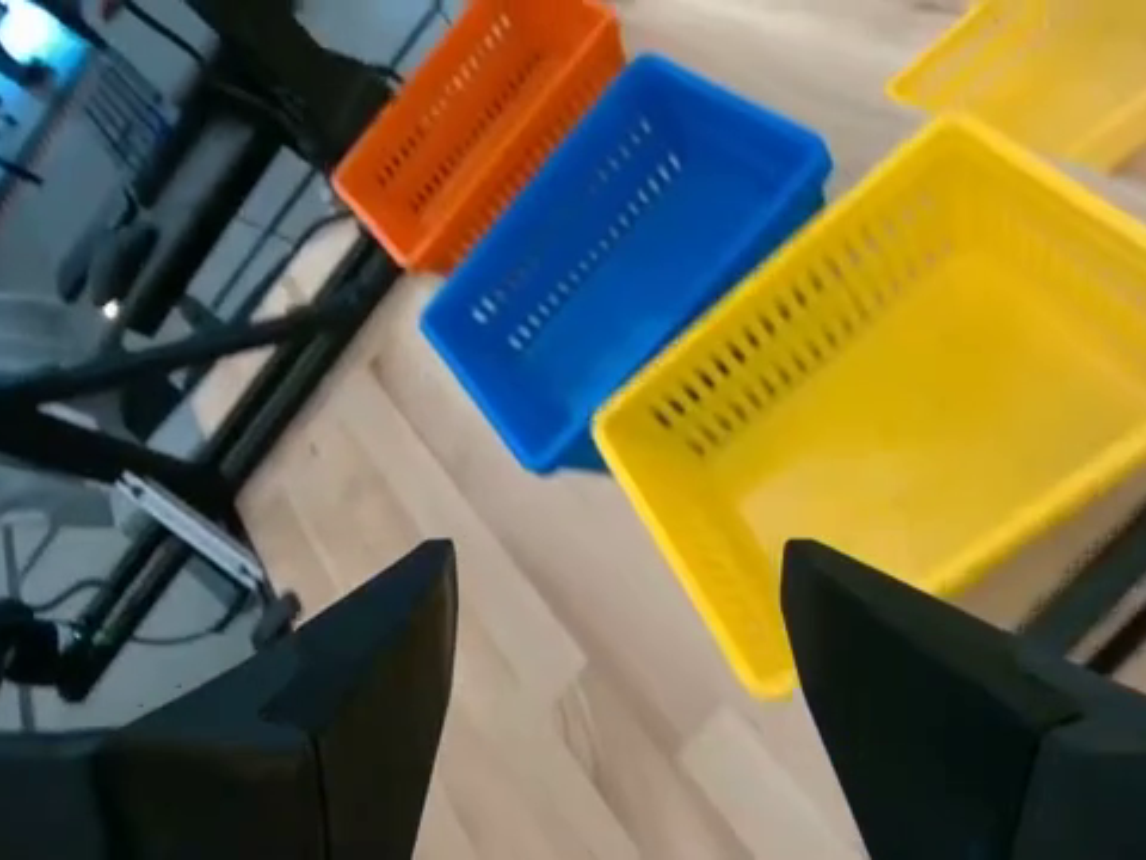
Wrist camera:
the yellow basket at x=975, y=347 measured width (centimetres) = 15
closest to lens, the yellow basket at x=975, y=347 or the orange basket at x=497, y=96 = yellow basket
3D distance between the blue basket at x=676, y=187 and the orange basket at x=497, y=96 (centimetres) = 15
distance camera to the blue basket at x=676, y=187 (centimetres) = 36
